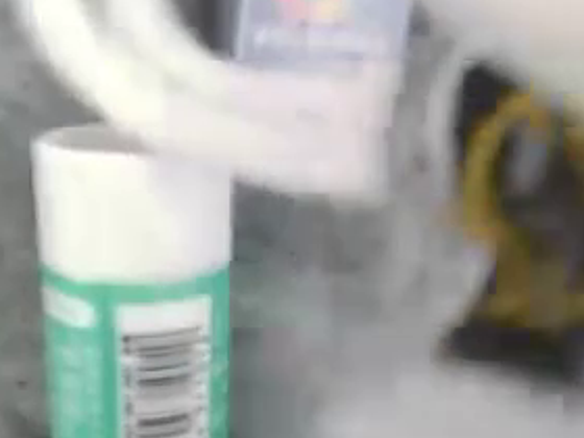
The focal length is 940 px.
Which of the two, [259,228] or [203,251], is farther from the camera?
[259,228]

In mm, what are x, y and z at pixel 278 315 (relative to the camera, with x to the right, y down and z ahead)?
(-2, 12, 116)

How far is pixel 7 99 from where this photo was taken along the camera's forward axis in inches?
4.20

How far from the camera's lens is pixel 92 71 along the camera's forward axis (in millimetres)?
99

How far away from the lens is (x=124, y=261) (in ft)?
0.295

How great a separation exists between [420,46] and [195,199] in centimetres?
3.5

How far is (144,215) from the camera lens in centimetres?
8.9

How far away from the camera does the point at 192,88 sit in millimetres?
99

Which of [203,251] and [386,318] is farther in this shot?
[386,318]

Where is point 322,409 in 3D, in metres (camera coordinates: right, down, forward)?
(0.004, 0.024, 0.118)

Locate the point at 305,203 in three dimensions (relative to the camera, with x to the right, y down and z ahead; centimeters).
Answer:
(0.2, -0.2, 11.4)

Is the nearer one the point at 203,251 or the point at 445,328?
the point at 203,251

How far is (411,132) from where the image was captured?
0.371ft

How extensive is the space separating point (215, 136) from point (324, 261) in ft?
0.080

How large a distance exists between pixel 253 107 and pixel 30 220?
3.1 cm

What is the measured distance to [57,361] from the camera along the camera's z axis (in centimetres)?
9.5

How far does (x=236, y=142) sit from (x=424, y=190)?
0.027 metres

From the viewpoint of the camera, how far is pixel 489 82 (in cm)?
11.2

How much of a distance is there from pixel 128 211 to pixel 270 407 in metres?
0.040

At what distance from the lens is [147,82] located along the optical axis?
9.8 centimetres

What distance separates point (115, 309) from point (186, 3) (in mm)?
37
